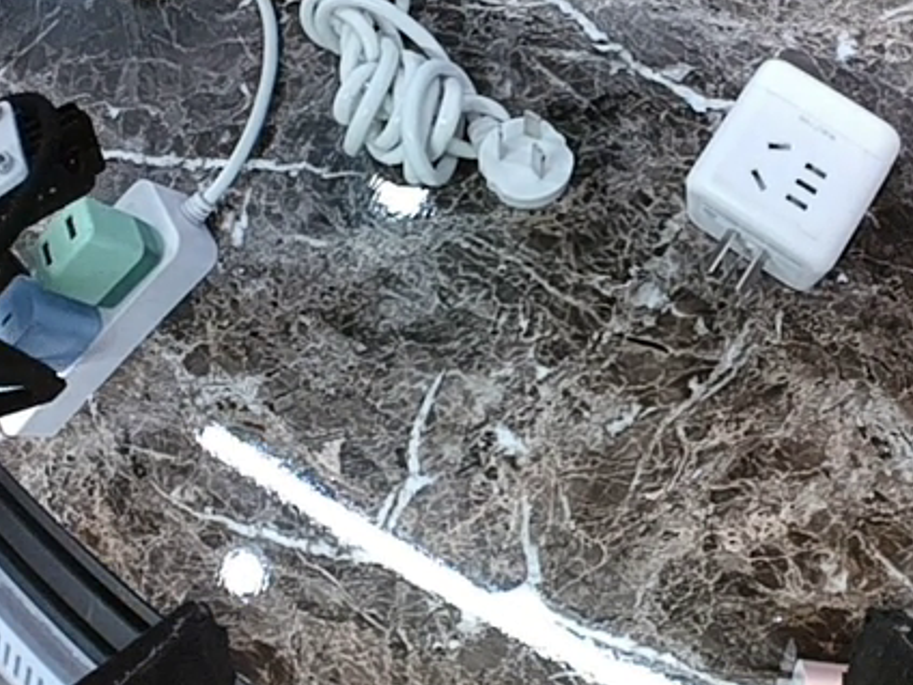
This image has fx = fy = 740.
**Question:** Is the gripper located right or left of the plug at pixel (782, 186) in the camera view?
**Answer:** left

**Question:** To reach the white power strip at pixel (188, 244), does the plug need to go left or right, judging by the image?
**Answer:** left

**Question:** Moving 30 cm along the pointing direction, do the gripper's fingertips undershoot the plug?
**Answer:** no

